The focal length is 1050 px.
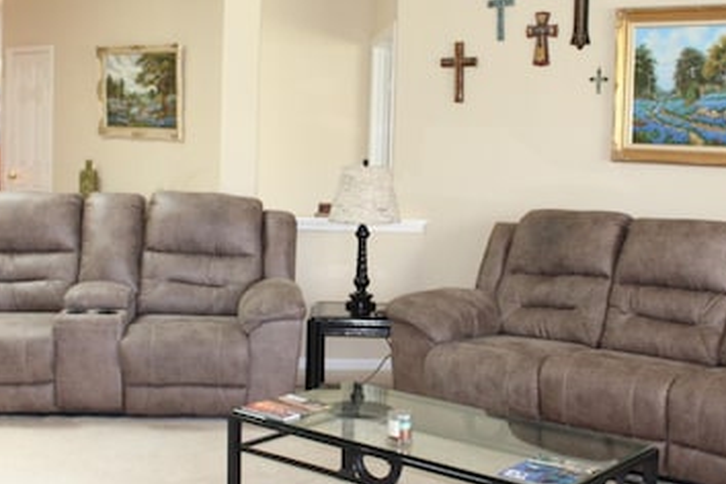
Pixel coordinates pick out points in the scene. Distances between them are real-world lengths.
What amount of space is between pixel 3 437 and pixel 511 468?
93.1 inches

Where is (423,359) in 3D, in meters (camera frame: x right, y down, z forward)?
(0.26, 0.51, 4.55)

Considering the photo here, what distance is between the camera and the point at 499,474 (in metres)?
2.97

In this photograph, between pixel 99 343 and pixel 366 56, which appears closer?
pixel 99 343

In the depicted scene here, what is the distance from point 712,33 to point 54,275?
11.1 feet

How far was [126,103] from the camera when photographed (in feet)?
26.4

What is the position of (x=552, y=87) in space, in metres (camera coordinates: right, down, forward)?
(0.98, -0.80, 5.36)

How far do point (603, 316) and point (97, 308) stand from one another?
7.46 feet

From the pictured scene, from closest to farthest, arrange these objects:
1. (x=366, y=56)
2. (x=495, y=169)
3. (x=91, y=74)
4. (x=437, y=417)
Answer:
(x=437, y=417) → (x=495, y=169) → (x=366, y=56) → (x=91, y=74)

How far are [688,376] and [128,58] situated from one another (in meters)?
5.40

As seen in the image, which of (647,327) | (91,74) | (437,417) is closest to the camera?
(437,417)

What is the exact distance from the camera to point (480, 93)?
5.58 metres

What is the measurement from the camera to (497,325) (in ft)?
15.9

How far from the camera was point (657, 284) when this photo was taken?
462cm

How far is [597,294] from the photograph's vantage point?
4.71 m

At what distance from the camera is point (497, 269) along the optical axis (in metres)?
5.08

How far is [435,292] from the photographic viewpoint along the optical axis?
482 centimetres

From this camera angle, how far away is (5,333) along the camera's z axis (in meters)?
4.59

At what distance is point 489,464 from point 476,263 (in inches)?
104

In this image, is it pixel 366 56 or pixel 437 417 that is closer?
pixel 437 417

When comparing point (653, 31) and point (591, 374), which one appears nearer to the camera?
point (591, 374)

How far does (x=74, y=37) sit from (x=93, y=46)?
0.80ft

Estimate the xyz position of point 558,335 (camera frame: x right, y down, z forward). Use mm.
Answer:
(887, 422, 4720)
